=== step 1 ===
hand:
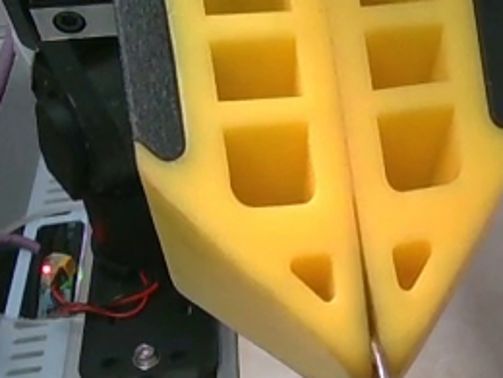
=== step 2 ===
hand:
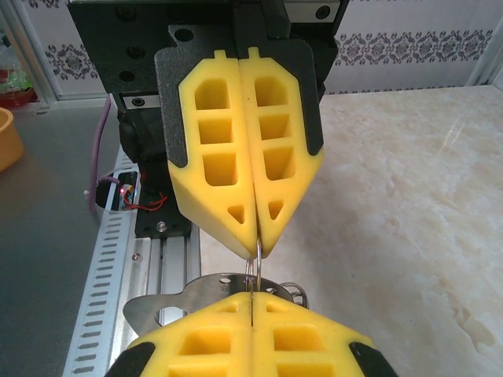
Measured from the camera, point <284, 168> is 0.109 m away.
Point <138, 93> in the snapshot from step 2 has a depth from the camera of 0.137 m.
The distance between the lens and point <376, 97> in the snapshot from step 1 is 0.097 m.
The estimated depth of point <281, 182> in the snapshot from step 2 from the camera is 0.099 m.
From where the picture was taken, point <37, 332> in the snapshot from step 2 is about 0.308 m away.
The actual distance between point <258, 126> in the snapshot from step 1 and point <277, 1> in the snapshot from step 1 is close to 0.020 m.
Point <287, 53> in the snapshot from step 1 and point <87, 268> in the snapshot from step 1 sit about 0.392 m from each other.
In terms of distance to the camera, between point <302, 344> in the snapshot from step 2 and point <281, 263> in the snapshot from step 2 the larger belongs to point <281, 263> in the snapshot from step 2.
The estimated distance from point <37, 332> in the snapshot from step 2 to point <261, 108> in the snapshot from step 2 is 0.346 m.
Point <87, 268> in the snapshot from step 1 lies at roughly 0.473 m from the camera.
